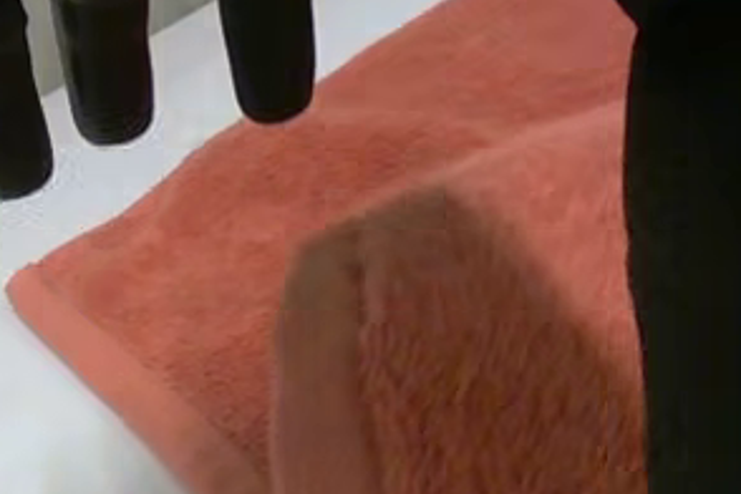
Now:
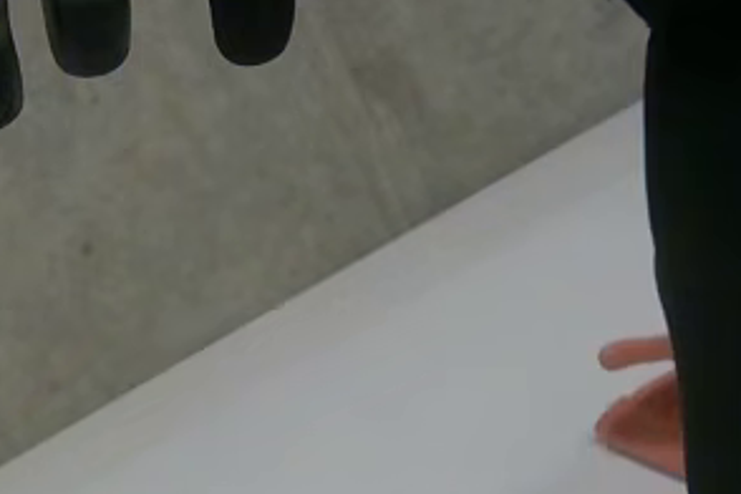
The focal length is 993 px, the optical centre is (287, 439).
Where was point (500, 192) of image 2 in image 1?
out of view
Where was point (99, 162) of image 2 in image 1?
out of view
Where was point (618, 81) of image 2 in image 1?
out of view
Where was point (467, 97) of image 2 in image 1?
out of view
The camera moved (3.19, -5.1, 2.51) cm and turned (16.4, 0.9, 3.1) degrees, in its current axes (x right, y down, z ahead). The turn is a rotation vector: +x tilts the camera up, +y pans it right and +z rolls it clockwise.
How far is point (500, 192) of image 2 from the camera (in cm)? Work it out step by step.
In image 1: out of view, so can't triangulate
Estimated depth ~ 68.6 cm
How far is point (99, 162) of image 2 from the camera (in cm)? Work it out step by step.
In image 1: out of view, so can't triangulate
Estimated depth ~ 65.7 cm
